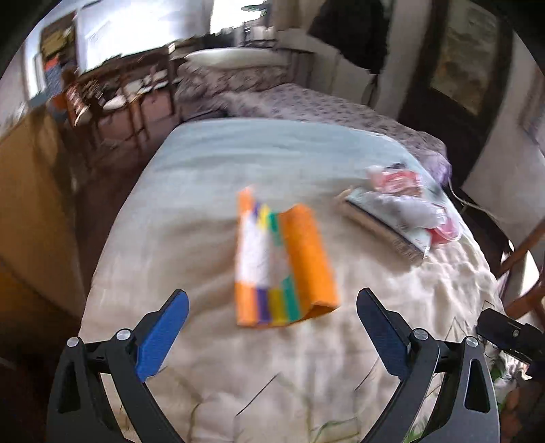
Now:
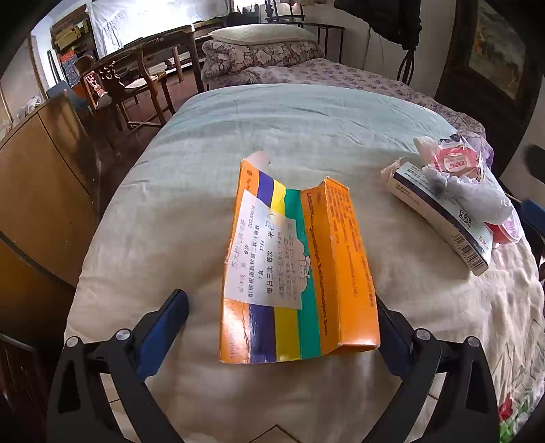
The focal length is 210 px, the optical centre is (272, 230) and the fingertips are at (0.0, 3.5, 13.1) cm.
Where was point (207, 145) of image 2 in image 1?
[203, 175]
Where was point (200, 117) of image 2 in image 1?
[192, 149]
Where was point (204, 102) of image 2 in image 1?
[194, 135]
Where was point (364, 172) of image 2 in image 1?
[324, 197]
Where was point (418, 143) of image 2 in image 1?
[367, 172]
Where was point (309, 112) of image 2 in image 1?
[282, 148]
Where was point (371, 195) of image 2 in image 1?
[328, 214]
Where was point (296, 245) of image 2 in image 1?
[276, 251]
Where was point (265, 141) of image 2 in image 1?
[248, 174]
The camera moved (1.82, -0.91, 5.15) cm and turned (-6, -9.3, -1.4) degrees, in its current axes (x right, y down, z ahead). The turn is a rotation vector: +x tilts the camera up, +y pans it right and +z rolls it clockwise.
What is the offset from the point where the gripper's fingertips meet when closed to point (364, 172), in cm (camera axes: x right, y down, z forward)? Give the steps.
Same point in image 1: (324, 197)
Lens distortion: small
Corrected for the turn = (324, 197) rotated by (6, 9.3, 1.4) degrees = (365, 173)
Parallax in x = 365 - 364 = 1 px, too small to triangulate
Depth by eye ≈ 15.6 cm
Right of the camera ≈ 7.6 cm
Down from the camera ≈ -4.8 cm
Offset = (right, down, depth) - fingertips = (7.6, -4.8, 15.6) - (0.0, 3.5, 13.1) = (7.6, -8.3, 2.5) cm
Between the fingers? no
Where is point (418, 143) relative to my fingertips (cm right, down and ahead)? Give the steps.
Same point in image 1: (367, 172)
Lens distortion: too large to triangulate
Depth by eye ≈ 15.1 cm
Right of the camera ≈ 13.8 cm
Down from the camera ≈ -8.3 cm
Offset = (right, down, depth) - fingertips = (13.8, -8.3, 15.1) - (0.0, 3.5, 13.1) = (13.8, -11.8, 2.0) cm
Between the fingers? no
